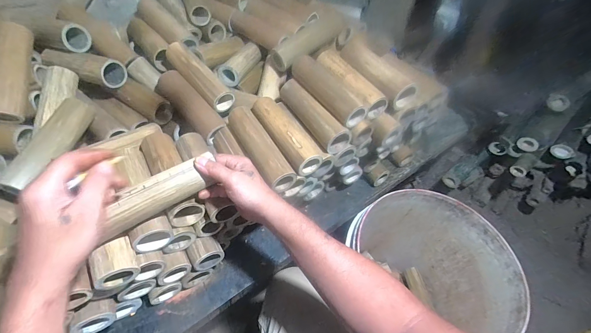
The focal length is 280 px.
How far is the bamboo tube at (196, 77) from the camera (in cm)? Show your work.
Edges: (168, 44), (231, 108)
Real size ≈ 18.5 cm
Size in the image = √((231 - 168)² + (108 - 44)²) = 90 px
Depth = focal length · real size / size in the image = 280 · 18.5 / 90 = 57.6 cm
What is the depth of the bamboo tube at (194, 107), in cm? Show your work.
Edges: (161, 75), (216, 132)
Real size ≈ 16.1 cm
Size in the image = √((216 - 161)² + (132 - 75)²) = 79 px
Depth = focal length · real size / size in the image = 280 · 16.1 / 79 = 57.1 cm
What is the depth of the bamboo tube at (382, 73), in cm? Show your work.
Edges: (349, 41), (410, 103)
Real size ≈ 17.3 cm
Size in the image = √((410 - 349)² + (103 - 41)²) = 87 px
Depth = focal length · real size / size in the image = 280 · 17.3 / 87 = 55.7 cm
